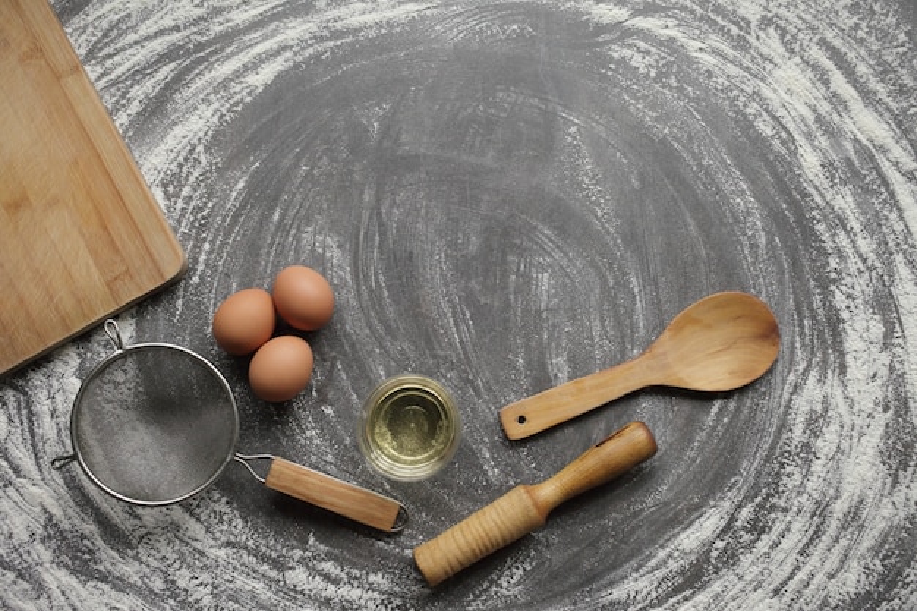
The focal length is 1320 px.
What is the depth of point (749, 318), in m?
1.109
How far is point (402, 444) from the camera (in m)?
1.117
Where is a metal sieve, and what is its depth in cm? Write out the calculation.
Position in the image: (186, 435)
Opposite edges: (78, 394), (403, 520)
Apparent span = sqrt((403 - 78)^2 + (520 - 394)^2) = 349 px
True span: about 29.0 cm
Distance from the camera = focal length * true span / apparent span = 1320 * 29.0 / 349 = 109.7 cm
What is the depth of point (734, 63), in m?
1.139
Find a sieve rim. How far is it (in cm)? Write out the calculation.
Position in the image: (107, 365)
Opposite edges: (84, 380), (227, 465)
Apparent span = sqrt((227 - 84)^2 + (465 - 380)^2) = 166 px
True span: about 13.7 cm
Distance from the camera = focal length * true span / apparent span = 1320 * 13.7 / 166 = 108.9 cm
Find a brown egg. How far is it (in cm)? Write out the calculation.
Position in the image: (280, 368)
Opposite edges: (258, 396), (303, 340)
Apparent span = sqrt((303 - 258)^2 + (396 - 340)^2) = 72 px
True span: about 5.8 cm
Distance from the camera = focal length * true span / apparent span = 1320 * 5.8 / 72 = 106.3 cm
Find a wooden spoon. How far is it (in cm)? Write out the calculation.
Position in the image: (670, 362)
Opposite edges: (503, 427), (775, 321)
Apparent span = sqrt((775 - 503)^2 + (427 - 321)^2) = 292 px
True span: about 24.5 cm
Distance from the camera = focal length * true span / apparent span = 1320 * 24.5 / 292 = 110.8 cm
